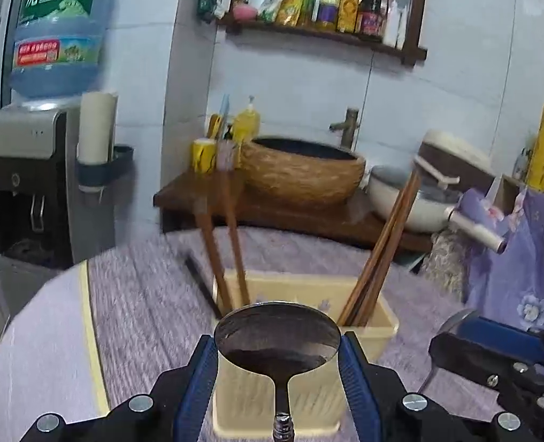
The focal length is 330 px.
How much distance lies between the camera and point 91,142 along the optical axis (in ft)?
2.172

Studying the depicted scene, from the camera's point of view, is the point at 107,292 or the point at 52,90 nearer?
the point at 107,292

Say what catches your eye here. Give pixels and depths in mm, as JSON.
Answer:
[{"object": "dark spoon", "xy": [277, 339], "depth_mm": 110}]

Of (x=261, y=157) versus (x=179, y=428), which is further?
(x=261, y=157)

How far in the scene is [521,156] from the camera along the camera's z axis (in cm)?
110.3

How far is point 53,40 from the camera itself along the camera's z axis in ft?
1.838

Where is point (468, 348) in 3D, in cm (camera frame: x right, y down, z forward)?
(8.8, 5.5, 11.9)

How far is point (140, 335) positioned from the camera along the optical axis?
0.380 meters

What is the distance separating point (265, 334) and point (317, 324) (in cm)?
1.9

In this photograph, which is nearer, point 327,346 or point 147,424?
point 147,424

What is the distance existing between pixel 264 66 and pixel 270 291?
1.074 metres

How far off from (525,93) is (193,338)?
1.545 m

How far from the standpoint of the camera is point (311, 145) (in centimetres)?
114.9

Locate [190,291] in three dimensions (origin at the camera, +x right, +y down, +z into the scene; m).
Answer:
(-0.126, 0.107, 0.483)

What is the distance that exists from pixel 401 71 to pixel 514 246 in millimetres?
744

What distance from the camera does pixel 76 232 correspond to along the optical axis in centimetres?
75.2

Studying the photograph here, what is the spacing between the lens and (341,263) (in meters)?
0.641

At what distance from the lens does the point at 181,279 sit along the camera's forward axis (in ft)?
1.670
